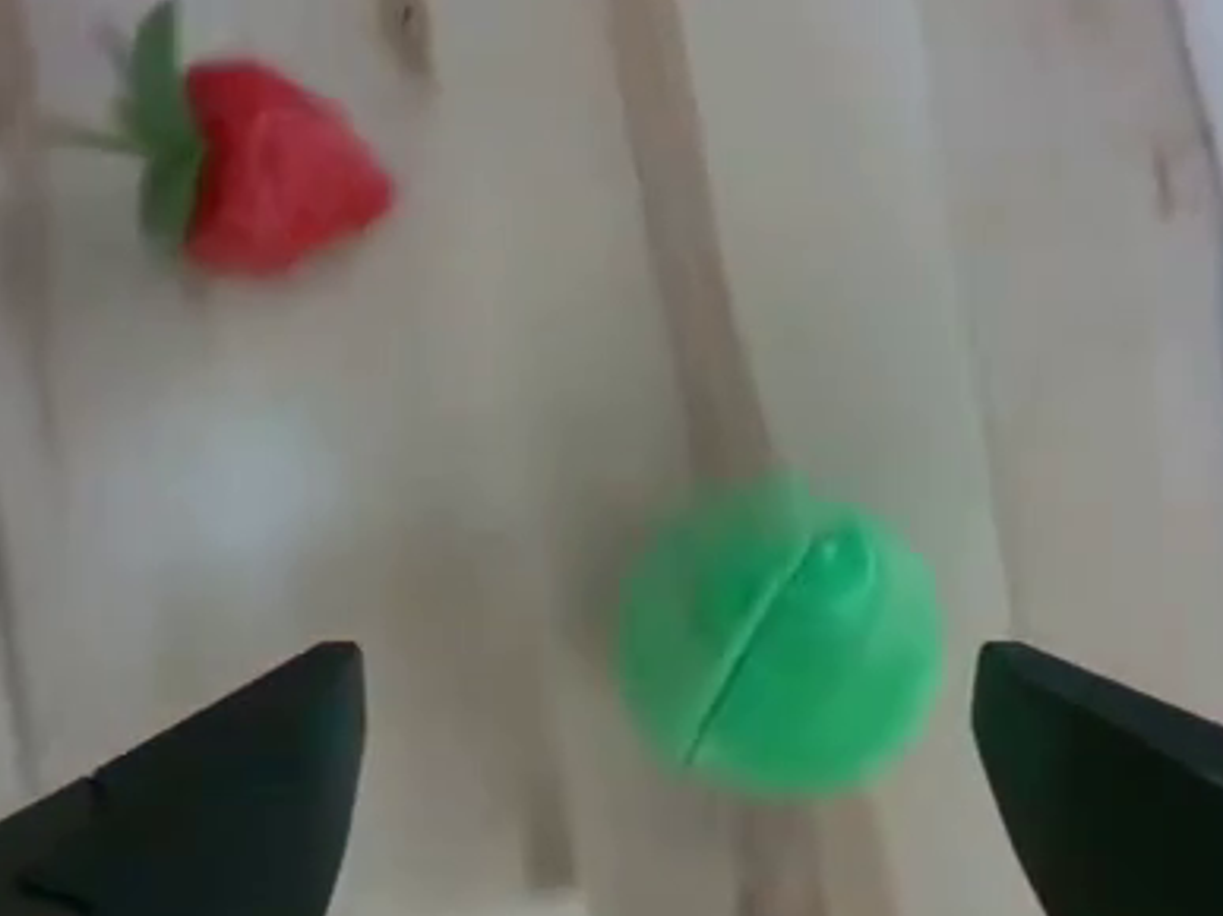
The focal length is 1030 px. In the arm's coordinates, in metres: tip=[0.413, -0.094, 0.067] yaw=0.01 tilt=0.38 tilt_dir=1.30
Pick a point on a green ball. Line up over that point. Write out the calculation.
Green ball: pixel (778, 633)
Where the gripper would land: (616, 619)
Gap right in the image ≈ 0.021 m
Gap up in the image ≈ 0.001 m
Image right, in the arm's axes = (cos(yaw), sin(yaw)) = (cos(0.01), sin(0.01)) = (1.000, 0.010)
Image up, in the arm's axes = (-sin(yaw), cos(yaw)) = (-0.010, 1.000)
Move = gap right * image right + gap up * image up = 0.021 * (1.000, 0.010) + 0.001 * (-0.010, 1.000) = (0.021, 0.001) m
Goal = tip + move = (0.413, -0.094) + (0.021, 0.001) = (0.434, -0.093) m
Distance to move = sqrt(0.021^2 + 0.001^2) = 0.021 m
Already lined up (within 0.02 m)? 0.021 >= 0.02, so no
